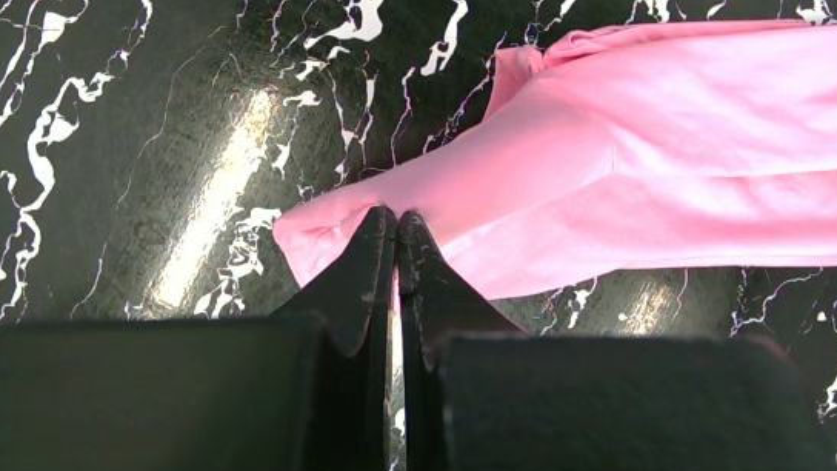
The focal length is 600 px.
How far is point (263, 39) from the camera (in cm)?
36.7
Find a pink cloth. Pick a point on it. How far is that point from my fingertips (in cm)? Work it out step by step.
Where the fingertips would meet: pixel (399, 230), depth: about 14.9 cm
Pink cloth: pixel (659, 145), depth: about 33.4 cm
Forward = object depth - fingertip depth = 33.4 - 14.9 = 18.5 cm
Right of the fingertips: about 14.3 cm
Down from the fingertips: about -2.3 cm
Distance = sqrt(forward^2 + right^2 + down^2) = sqrt(18.5^2 + 14.3^2 + (-2.3)^2) = 23.5 cm
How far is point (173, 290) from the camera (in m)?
0.373
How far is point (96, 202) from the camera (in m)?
0.367
